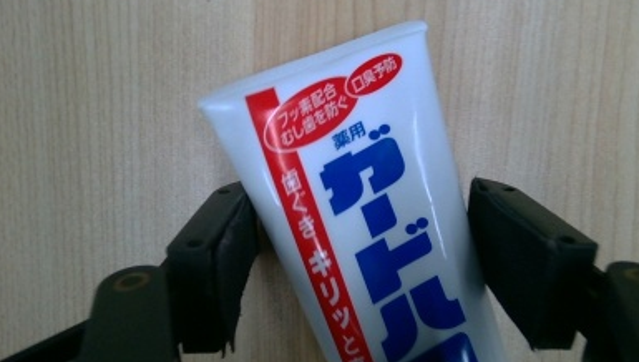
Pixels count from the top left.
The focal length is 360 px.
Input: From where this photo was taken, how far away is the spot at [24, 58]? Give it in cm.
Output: About 10.1 cm.
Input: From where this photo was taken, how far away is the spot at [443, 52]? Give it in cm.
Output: About 10.3 cm.
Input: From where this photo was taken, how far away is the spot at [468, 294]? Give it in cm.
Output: About 7.9 cm.
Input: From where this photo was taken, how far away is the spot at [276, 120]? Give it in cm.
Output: About 8.1 cm.
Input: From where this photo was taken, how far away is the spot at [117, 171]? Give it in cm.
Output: About 10.5 cm.
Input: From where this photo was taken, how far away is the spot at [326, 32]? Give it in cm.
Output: About 10.2 cm.
